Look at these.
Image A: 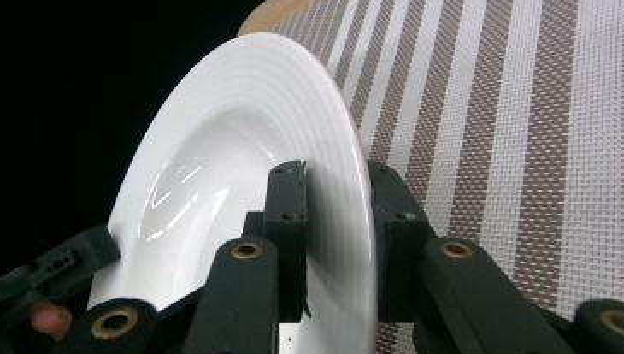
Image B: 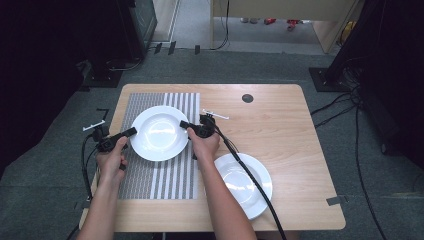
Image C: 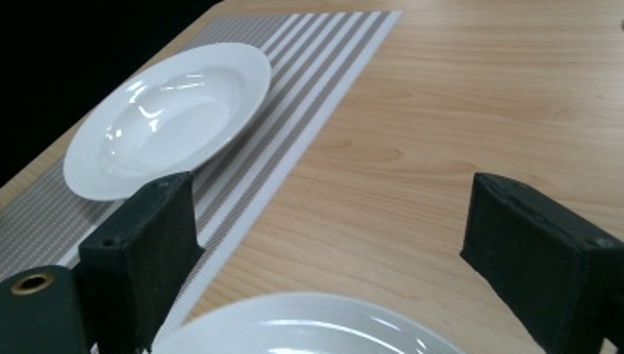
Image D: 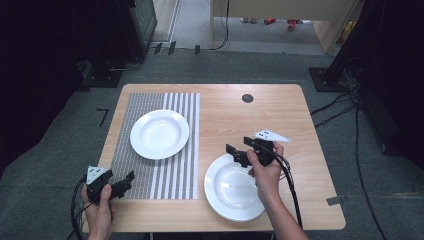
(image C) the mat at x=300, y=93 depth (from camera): 35.1 centimetres.
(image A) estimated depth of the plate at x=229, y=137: 18.2 centimetres.
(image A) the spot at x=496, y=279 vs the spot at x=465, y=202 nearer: The spot at x=496, y=279.
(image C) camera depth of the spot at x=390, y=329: 14.6 centimetres.
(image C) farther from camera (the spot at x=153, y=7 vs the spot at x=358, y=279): The spot at x=153, y=7.
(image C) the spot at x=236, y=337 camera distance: 16.1 centimetres.
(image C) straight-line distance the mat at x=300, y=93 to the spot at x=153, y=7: 98.4 centimetres.
